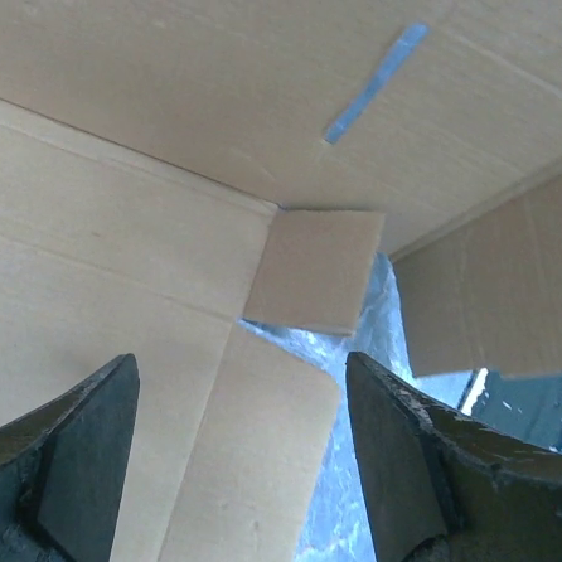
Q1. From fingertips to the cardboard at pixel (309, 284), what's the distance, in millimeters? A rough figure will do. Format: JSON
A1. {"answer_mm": 79}

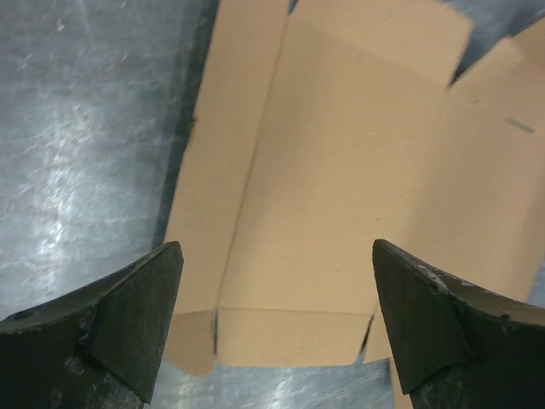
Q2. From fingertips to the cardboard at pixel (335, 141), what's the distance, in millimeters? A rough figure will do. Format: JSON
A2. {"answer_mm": 184}

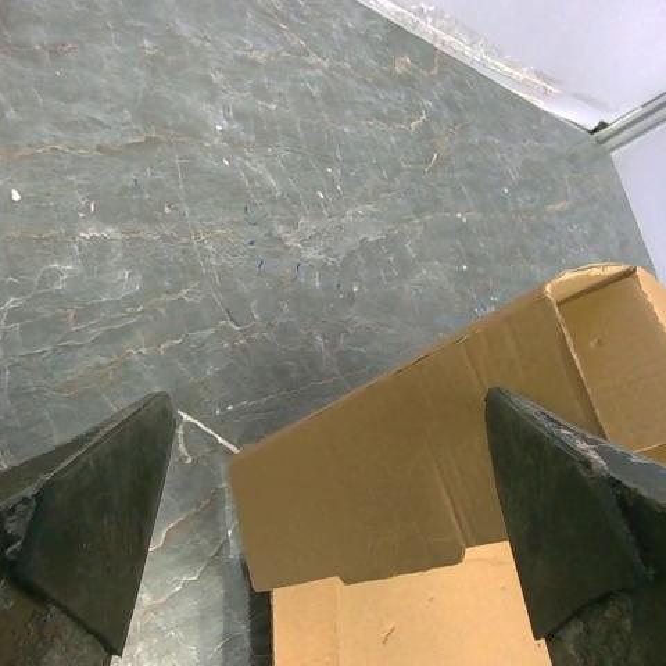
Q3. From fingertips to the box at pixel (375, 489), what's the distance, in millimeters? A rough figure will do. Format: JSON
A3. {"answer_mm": 56}

